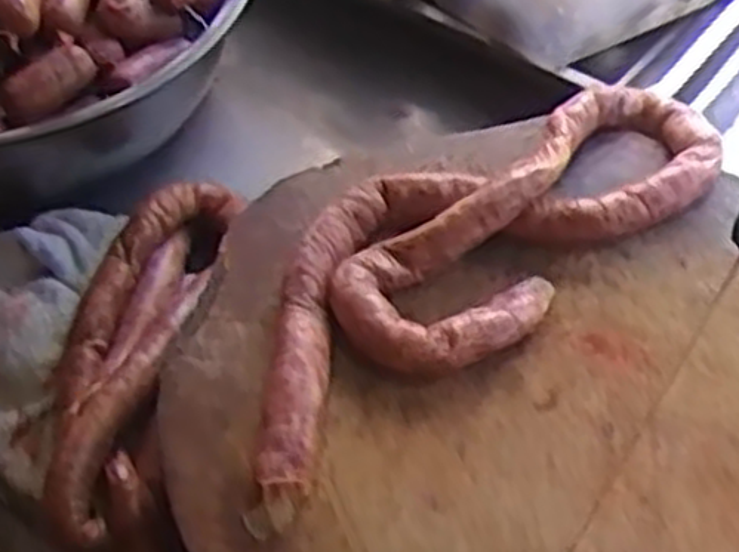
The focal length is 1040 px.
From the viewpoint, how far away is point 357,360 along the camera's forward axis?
0.550m

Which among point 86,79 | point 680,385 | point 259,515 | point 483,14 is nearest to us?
point 259,515

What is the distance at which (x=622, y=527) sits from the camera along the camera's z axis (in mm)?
485

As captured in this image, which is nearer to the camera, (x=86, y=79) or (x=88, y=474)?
(x=88, y=474)

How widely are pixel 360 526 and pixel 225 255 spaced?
7.27 inches

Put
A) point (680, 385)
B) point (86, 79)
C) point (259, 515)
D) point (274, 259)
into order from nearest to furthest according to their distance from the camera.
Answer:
point (259, 515) → point (680, 385) → point (274, 259) → point (86, 79)

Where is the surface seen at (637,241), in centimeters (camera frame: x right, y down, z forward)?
(15.0, -1.9, 59.3)

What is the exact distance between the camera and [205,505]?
1.608 ft

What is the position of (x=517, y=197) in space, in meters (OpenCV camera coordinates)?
(0.081, -0.043, 0.576)

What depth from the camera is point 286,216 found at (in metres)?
0.609

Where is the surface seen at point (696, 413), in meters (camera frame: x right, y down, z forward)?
(0.159, 0.067, 0.518)

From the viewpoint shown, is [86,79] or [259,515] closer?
[259,515]

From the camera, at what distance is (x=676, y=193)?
23.46 inches

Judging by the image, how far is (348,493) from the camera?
49.5cm

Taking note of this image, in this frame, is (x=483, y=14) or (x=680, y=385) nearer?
(x=680, y=385)

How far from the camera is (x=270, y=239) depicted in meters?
0.599

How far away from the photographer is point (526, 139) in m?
0.647

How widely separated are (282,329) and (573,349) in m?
0.152

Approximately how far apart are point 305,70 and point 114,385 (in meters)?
0.384

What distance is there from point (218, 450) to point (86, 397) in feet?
0.357

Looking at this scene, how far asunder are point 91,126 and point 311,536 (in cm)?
31.2

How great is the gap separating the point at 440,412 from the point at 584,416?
0.071 m

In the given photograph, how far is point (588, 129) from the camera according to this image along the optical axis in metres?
0.636
